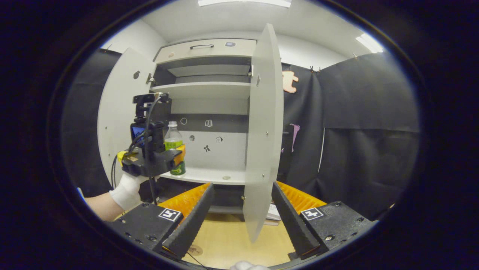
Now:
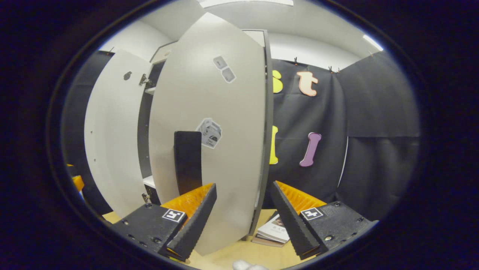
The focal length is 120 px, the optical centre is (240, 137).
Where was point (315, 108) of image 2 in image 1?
[294, 103]
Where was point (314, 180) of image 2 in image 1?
[296, 166]
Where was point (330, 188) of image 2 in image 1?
[311, 175]
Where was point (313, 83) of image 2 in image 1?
[293, 81]
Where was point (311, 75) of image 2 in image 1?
[292, 74]
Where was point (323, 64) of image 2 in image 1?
[305, 63]
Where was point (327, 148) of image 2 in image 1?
[305, 138]
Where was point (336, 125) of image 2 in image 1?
[314, 117]
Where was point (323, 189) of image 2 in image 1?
[305, 174]
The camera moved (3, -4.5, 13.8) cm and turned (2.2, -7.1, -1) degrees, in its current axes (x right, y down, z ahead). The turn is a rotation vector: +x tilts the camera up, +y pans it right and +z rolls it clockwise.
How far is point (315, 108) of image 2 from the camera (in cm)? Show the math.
Match in image 1: (294, 103)
Lens distortion: too large to triangulate
Estimated depth ≈ 78.0 cm
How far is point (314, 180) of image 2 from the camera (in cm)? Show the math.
Match in image 1: (296, 166)
Lens distortion: too large to triangulate
Estimated depth ≈ 78.3 cm
